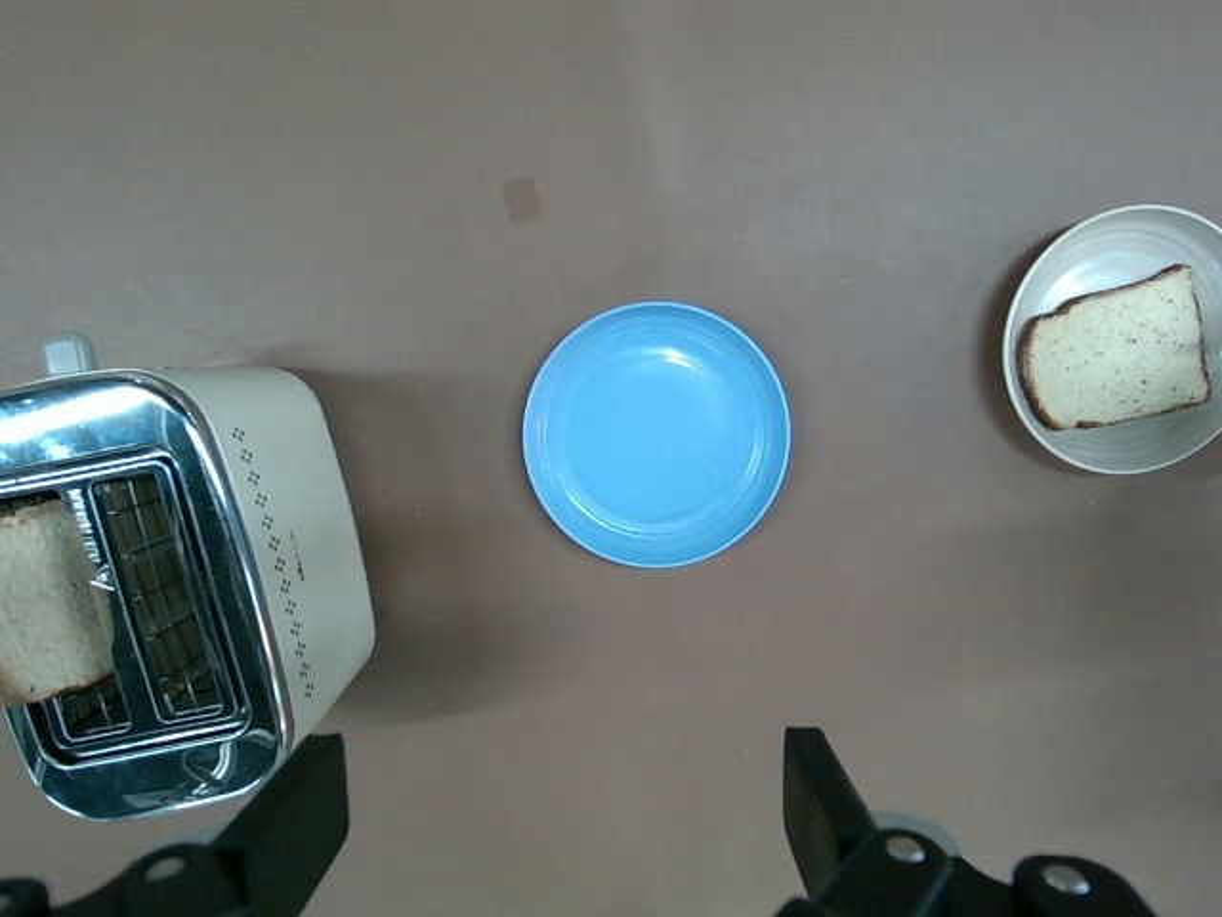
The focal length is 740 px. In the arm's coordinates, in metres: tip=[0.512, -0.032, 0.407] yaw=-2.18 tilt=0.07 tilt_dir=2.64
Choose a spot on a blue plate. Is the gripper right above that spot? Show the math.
Blue plate: at (655, 428)
Where the gripper would land: (599, 462)
Offset right in the picture ≈ 0.043 m
Offset up in the picture ≈ 0.025 m
Picture right, in the arm's axes = (cos(yaw), sin(yaw)) = (cos(-2.18), sin(-2.18)) = (-0.572, -0.820)
Picture up, in the arm's axes = (-sin(yaw), cos(yaw)) = (0.820, -0.572)
Move = offset right × picture right + offset up × picture up = 0.043 × (-0.572, -0.820) + 0.025 × (0.820, -0.572) = (-0.004, -0.050) m
Target = tip + move = (0.512, -0.032) + (-0.004, -0.050) = (0.508, -0.082) m
Distance to move = √((-0.004)² + (-0.050)²) = 0.050 m
Lined up (within 0.02 m)? 0.050 ≥ 0.02, so no
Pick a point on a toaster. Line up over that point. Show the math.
Toaster: at (197, 478)
Where the gripper would land: (599, 462)
Offset right in the picture ≈ -0.208 m
Offset up in the picture ≈ 0.024 m (measured in the arm's xy plane; from this camera angle, the point appears below the landing spot)
Picture right, in the arm's axes = (cos(yaw), sin(yaw)) = (cos(-2.18), sin(-2.18)) = (-0.572, -0.820)
Picture up, in the arm's axes = (-sin(yaw), cos(yaw)) = (0.820, -0.572)
Move = offset right × picture right + offset up × picture up = -0.208 × (-0.572, -0.820) + 0.024 × (0.820, -0.572) = (0.139, 0.157) m
Target = tip + move = (0.512, -0.032) + (0.139, 0.157) = (0.651, 0.125) m
Distance to move = √(0.139² + 0.157²) = 0.210 m
Lined up before the move (within 0.02 m)? 0.210 ≥ 0.02, so no
